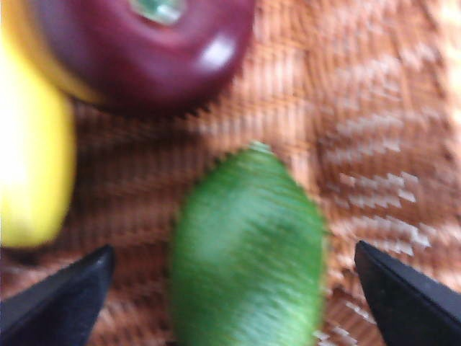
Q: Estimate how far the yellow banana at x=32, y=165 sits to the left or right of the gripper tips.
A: 6.2 cm left
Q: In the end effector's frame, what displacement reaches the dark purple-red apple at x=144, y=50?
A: 2.3 cm left / 7.1 cm up / 2.0 cm back
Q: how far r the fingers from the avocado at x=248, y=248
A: 2.4 cm
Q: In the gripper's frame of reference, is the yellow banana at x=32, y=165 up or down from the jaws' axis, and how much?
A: 3.9 cm up
